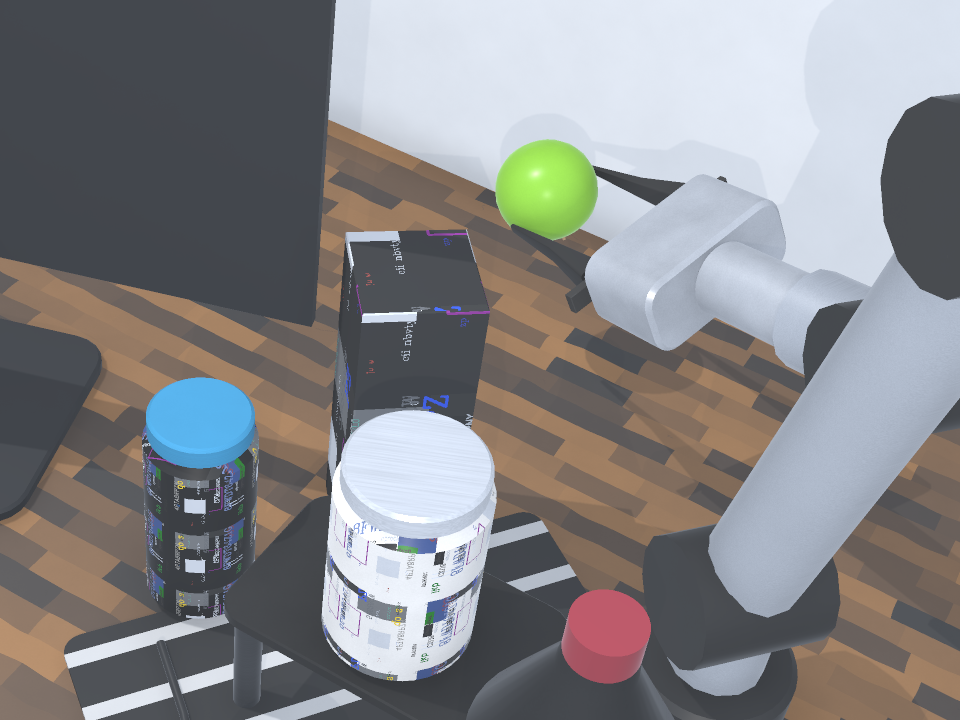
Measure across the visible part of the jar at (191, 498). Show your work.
Physical size ≈ 6.1 cm
Opposite edges: (144, 498), (256, 498)
Size in the image = 256 - 144 = 112 px
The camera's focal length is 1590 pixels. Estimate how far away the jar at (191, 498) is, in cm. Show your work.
Depth = focal length * physical size / size in the image = 1590 * 6.1 / 112 = 86.6 cm
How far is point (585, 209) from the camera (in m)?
1.023
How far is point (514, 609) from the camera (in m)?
0.861
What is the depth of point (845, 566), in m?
1.025
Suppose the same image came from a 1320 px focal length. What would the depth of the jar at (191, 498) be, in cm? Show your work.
Depth = focal length * physical size / size in the image = 1320 * 6.1 / 112 = 71.9 cm
